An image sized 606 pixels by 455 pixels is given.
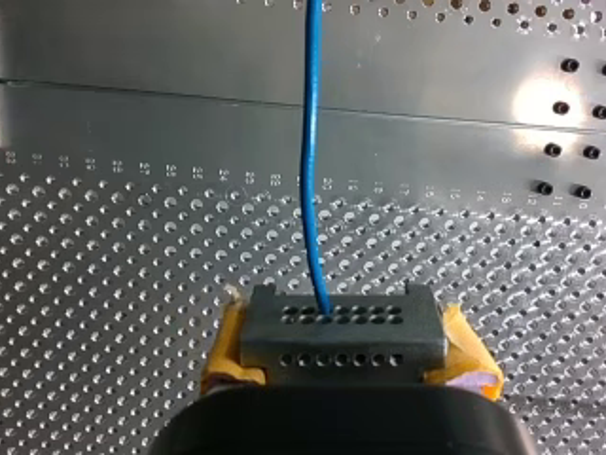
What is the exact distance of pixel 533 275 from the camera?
454 mm

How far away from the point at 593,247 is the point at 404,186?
0.161 m

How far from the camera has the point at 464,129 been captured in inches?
16.70

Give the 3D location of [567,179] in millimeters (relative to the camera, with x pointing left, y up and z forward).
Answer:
(-203, 37, 431)

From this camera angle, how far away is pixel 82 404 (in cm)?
50.3

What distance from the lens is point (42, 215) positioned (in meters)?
0.458

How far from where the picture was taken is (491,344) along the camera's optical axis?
0.472 meters

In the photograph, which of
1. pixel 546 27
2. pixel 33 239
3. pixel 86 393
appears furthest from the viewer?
pixel 86 393

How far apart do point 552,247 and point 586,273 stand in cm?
3.8

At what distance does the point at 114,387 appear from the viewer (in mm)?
497

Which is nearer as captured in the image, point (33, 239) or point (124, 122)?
point (124, 122)

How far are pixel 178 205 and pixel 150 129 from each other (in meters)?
0.060

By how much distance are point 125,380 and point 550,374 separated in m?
0.364

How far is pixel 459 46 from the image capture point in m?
0.408

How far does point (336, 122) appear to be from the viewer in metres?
0.427

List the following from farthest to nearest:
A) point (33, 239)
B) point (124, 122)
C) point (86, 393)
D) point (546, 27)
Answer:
1. point (86, 393)
2. point (33, 239)
3. point (124, 122)
4. point (546, 27)

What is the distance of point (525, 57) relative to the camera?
0.408 metres

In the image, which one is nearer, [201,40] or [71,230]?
[201,40]

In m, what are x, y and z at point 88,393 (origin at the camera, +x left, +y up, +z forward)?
(0.185, -0.143, 0.500)

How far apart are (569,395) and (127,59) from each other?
0.449m

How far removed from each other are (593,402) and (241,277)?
1.066 ft

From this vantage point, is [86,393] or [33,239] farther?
[86,393]

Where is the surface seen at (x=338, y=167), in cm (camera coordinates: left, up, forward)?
(-2.7, 4.6, 43.6)
